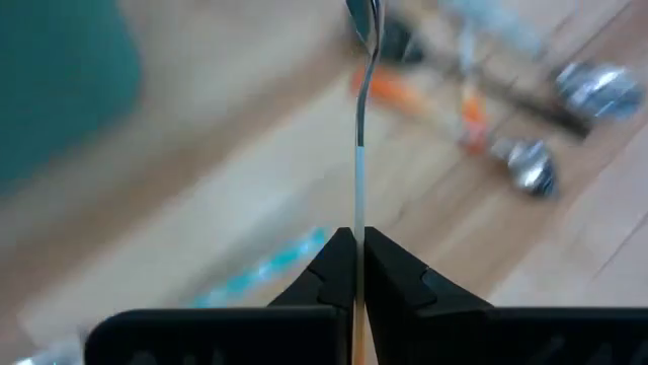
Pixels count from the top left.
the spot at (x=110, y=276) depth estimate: 18.5cm
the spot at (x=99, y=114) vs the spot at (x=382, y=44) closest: The spot at (x=99, y=114)
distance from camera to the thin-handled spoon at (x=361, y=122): 22.5cm
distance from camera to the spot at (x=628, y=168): 24.6cm
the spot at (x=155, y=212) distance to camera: 19.5cm
